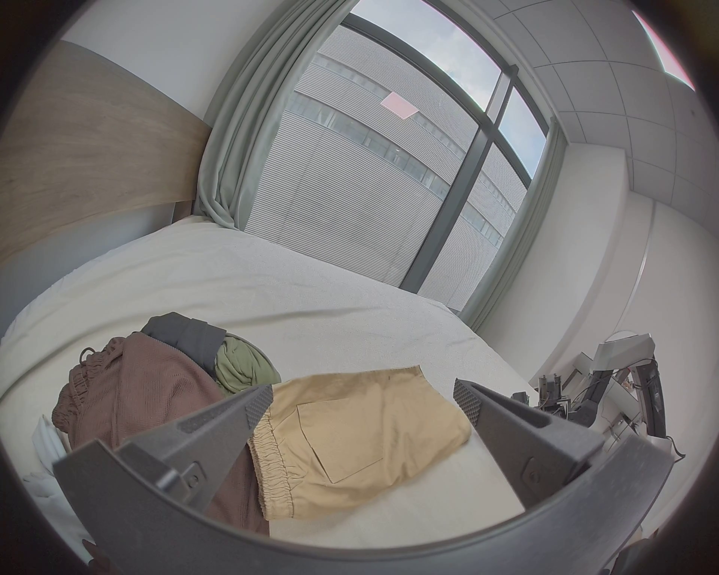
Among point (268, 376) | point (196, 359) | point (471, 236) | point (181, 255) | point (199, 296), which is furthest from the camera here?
point (471, 236)

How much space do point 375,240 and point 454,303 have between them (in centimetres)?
104.5

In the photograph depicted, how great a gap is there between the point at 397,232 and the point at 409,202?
0.245 metres

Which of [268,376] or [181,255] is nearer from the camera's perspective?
[268,376]

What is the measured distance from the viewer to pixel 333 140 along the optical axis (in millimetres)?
1013

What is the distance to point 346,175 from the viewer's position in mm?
1137

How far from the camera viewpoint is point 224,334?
0.301m

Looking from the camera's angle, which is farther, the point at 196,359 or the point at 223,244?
the point at 223,244

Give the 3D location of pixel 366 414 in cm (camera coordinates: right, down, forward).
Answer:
(1.3, 22.8, 31.0)

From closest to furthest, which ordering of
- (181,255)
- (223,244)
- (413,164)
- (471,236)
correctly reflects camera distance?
(181,255)
(223,244)
(413,164)
(471,236)

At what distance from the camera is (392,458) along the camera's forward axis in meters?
0.242

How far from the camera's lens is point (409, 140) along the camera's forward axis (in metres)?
1.148

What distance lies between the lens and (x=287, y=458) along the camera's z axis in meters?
0.170

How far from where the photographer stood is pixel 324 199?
116.3 cm

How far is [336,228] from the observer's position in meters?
1.275

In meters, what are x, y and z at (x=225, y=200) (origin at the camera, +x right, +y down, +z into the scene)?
(-0.692, -0.452, 0.828)

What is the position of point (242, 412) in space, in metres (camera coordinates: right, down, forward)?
(-0.047, 0.051, 0.063)

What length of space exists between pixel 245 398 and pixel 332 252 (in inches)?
51.32

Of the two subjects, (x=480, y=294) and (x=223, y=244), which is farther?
(x=480, y=294)

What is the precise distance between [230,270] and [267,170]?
29.69 inches

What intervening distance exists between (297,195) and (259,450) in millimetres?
1224

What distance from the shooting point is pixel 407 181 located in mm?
1284

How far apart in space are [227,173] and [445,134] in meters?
1.529
